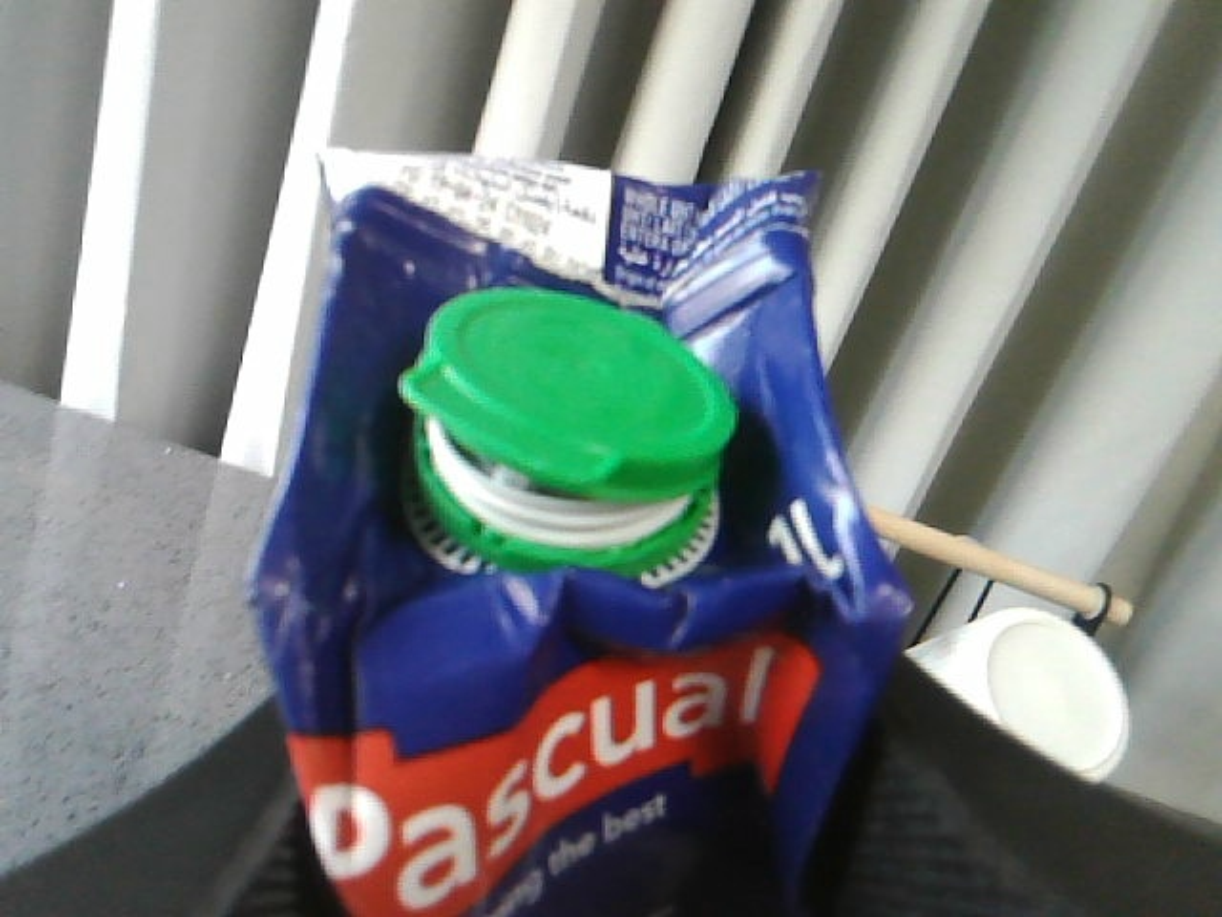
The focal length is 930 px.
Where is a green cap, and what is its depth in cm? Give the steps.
Position in the image: (569, 390)
Endpoints: (426, 342), (723, 447)
Size in the image = √((723 - 426)² + (447 - 342)²) = 315 px
Physical size ≈ 2.6 cm
Distance from the camera = focal length · physical size / size in the image = 930 · 2.6 / 315 = 7.7 cm
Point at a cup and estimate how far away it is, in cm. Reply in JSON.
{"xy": [1020, 667], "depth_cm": 39.4}
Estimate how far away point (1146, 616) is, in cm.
63.0
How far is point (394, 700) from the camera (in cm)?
6.5
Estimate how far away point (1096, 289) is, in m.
0.55
